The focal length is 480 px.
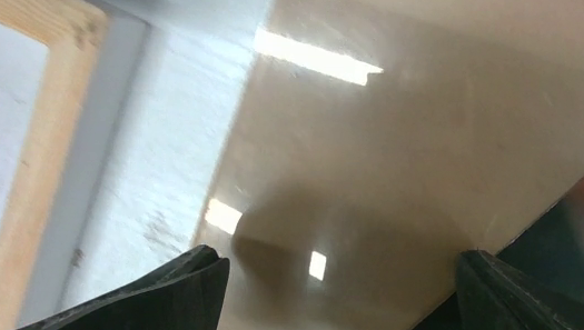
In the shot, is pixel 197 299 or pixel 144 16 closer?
pixel 197 299

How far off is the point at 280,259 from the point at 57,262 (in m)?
0.083

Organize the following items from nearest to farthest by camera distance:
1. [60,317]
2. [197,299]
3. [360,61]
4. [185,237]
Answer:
[60,317]
[197,299]
[360,61]
[185,237]

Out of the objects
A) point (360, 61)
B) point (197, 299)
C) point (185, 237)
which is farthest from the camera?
point (185, 237)

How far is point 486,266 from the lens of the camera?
0.120m

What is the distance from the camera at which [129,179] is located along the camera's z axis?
173 mm

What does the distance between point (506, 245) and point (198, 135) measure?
10.4 centimetres

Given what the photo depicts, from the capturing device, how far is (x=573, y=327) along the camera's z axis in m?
0.076

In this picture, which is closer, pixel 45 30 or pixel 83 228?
pixel 45 30

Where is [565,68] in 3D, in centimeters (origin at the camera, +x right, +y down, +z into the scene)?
(7.8, -2.8, 13.1)

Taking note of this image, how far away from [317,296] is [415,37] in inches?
3.45

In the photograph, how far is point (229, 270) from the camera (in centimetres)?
16.5

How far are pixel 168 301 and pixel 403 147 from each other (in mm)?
80

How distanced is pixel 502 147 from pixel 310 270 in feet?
0.236

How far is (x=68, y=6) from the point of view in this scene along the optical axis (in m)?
0.154

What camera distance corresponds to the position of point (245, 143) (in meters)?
0.160

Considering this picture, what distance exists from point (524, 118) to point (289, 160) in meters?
0.073

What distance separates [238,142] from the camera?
6.32 inches

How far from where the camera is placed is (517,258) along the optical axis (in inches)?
5.47

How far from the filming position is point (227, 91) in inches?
6.32

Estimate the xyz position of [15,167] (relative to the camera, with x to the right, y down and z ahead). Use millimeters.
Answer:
(-99, 1, 185)

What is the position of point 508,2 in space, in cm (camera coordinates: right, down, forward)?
(6.2, -4.7, 13.4)

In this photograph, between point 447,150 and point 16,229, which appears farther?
point 16,229
